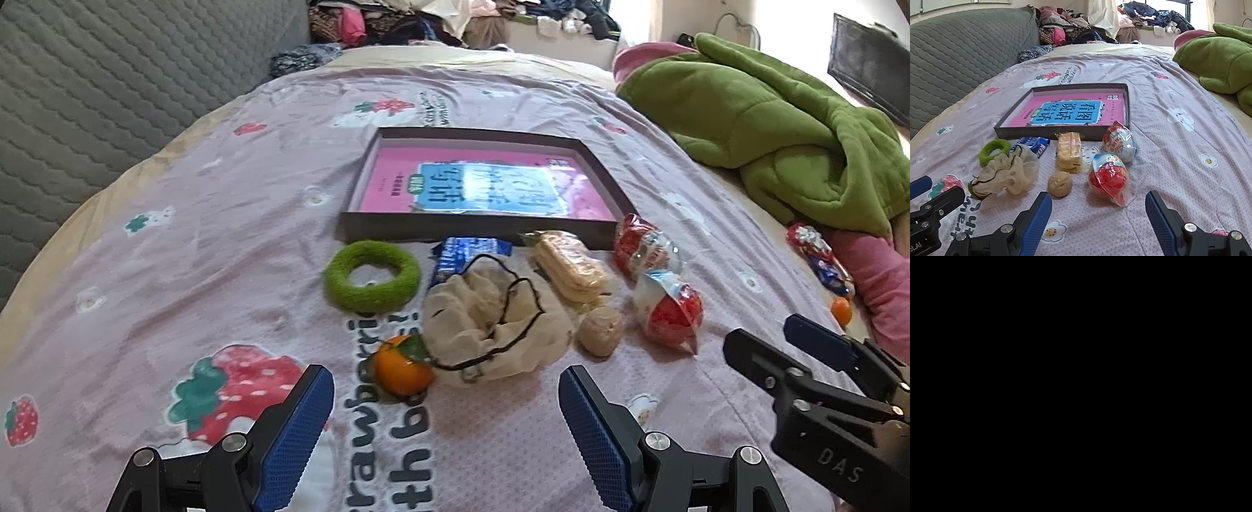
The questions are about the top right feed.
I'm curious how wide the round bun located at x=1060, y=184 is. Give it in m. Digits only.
0.033
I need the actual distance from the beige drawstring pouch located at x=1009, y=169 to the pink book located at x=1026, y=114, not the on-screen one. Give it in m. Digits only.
0.265
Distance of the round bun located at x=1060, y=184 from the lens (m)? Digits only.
0.207
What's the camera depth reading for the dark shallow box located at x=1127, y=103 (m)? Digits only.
0.379
